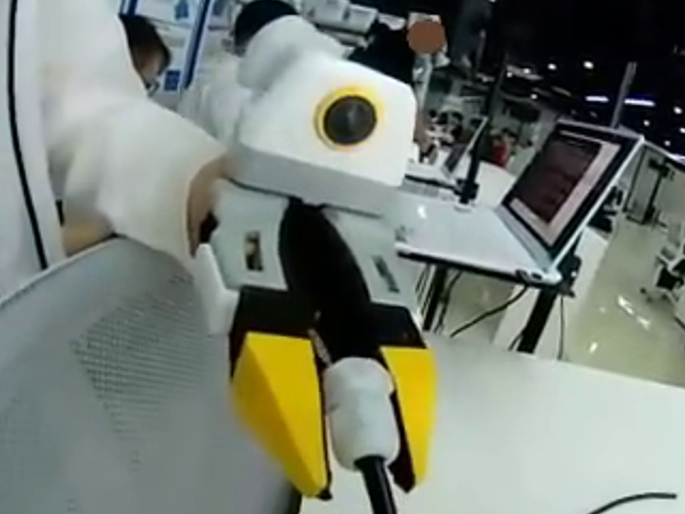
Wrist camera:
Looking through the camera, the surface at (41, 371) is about 0.18 m away.
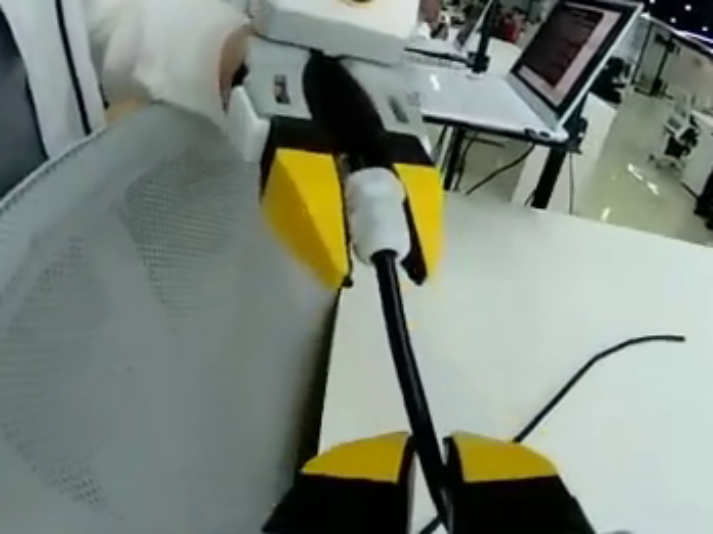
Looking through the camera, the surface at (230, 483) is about 0.27 m away.
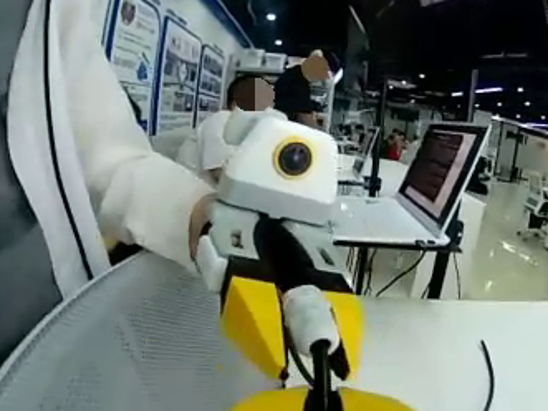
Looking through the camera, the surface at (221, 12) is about 3.82 m away.
